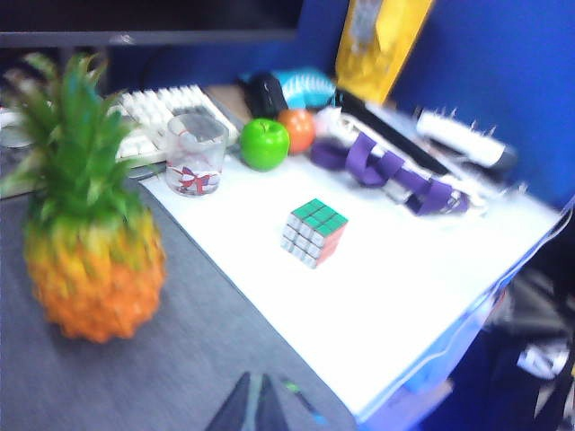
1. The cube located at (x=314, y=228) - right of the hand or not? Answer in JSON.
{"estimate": true}
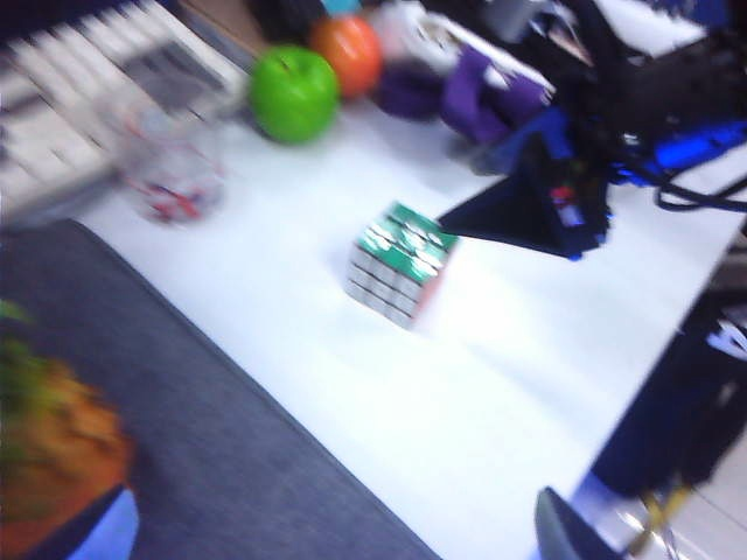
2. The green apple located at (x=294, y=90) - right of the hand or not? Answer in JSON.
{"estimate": false}
